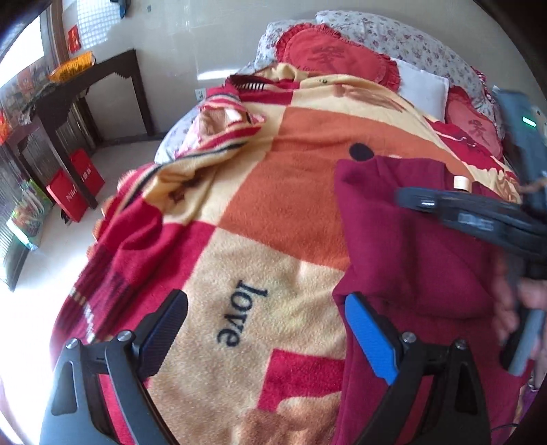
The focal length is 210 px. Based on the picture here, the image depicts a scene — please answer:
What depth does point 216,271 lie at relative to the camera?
0.16m

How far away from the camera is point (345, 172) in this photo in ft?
0.67

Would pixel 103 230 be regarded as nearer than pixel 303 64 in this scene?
Yes

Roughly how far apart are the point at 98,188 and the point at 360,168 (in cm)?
149.6

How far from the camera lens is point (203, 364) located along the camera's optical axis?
125 mm

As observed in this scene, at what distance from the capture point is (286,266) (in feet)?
0.58

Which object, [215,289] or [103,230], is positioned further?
[103,230]

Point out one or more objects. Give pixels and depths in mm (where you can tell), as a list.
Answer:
- dark wooden table [86, 75]
- white pillow [423, 91]
- blanket [273, 212]: 192 mm

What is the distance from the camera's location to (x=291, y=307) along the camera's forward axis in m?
0.16

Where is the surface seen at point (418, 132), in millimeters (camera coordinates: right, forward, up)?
(253, 245, 166)

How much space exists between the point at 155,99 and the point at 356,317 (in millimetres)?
1696

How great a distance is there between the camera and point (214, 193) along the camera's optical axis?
204 millimetres

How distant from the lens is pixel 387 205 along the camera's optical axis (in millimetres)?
170

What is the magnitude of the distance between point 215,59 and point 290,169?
1.21 meters

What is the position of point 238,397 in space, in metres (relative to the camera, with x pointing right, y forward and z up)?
(-0.019, 0.118, -0.120)

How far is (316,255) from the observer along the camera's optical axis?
18.3 cm

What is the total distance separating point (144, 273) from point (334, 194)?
19.8 cm

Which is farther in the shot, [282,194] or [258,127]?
[258,127]
